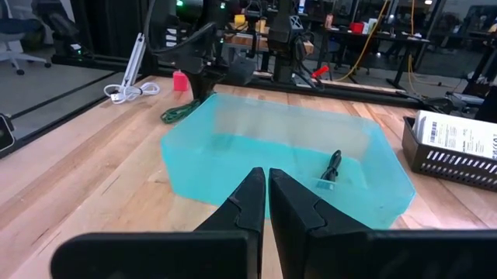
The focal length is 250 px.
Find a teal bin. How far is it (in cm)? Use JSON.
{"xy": [242, 134], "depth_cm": 43.5}
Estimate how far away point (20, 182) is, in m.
0.28
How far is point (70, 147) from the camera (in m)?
0.35
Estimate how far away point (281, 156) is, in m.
0.39
